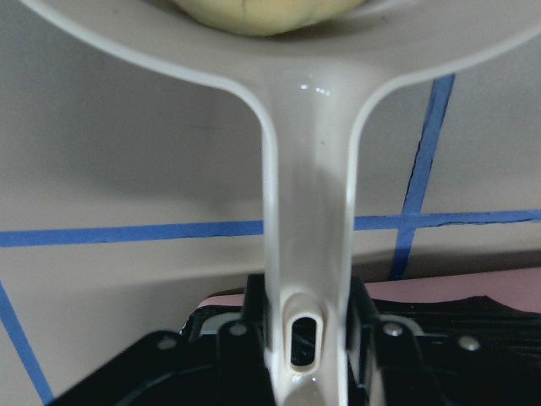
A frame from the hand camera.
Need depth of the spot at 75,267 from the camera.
207 mm.

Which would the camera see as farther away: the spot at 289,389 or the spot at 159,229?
The spot at 159,229.

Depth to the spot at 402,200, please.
210 mm.

